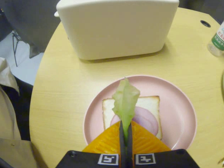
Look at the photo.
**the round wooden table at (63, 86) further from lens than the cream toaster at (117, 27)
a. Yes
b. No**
a

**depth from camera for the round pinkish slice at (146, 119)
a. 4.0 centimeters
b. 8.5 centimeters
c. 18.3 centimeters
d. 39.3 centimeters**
c

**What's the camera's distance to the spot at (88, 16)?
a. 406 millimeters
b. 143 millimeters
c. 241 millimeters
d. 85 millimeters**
b

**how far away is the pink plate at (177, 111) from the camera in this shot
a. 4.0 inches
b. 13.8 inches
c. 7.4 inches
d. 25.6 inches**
c

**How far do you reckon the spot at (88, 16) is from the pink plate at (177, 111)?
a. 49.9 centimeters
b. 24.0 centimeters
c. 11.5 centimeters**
b

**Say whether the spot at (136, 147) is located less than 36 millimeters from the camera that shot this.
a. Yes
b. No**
b

